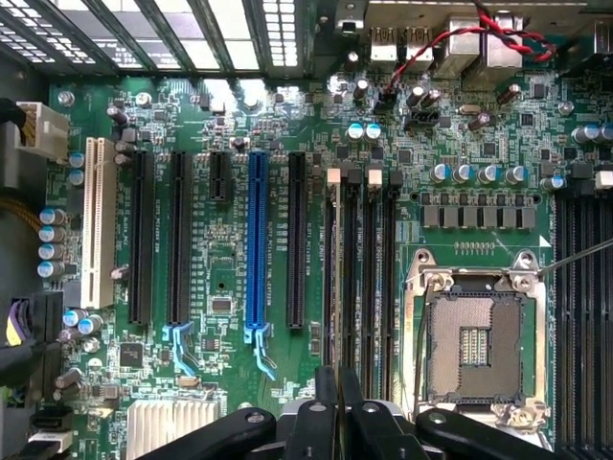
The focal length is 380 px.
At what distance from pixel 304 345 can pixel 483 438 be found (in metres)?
0.13

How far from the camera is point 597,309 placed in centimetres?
20.0

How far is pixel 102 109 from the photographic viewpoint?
0.20m

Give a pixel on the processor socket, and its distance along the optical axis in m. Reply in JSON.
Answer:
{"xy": [474, 346], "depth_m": 0.200}

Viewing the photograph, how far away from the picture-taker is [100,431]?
19.9 centimetres

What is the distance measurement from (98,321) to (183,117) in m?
0.12

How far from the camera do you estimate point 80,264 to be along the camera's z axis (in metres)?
0.20

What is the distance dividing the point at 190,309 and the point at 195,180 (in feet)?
0.23

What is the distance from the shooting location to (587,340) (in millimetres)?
199

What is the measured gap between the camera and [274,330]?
201 mm

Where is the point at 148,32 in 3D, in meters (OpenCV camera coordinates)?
(-0.069, -0.090, 0.165)

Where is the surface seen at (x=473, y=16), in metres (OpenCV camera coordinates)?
(0.079, -0.103, 0.176)

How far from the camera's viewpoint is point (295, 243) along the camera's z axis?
19.9cm

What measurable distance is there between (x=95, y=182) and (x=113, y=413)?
12.2cm

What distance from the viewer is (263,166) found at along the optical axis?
194mm
